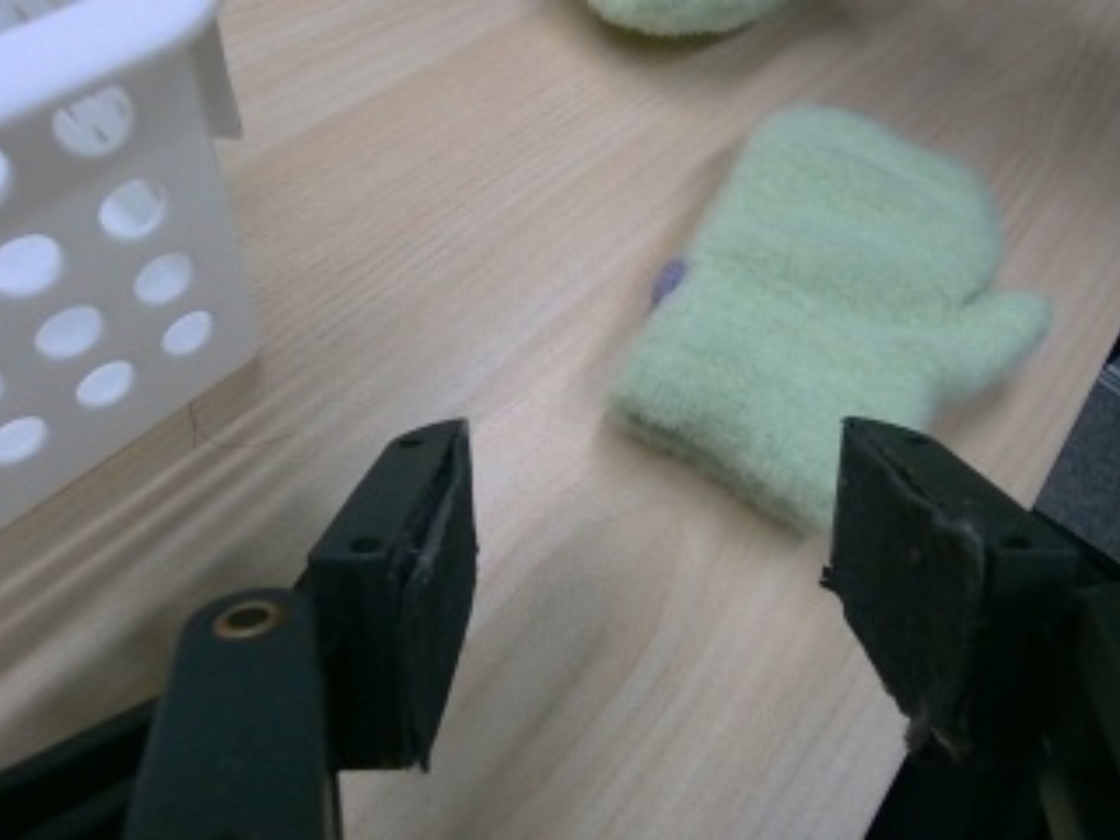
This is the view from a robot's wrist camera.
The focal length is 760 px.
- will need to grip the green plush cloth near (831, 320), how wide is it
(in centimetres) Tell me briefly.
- About 7.3 centimetres across.
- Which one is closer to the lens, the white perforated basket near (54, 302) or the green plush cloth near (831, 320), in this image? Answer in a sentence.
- The white perforated basket is closer to the camera.
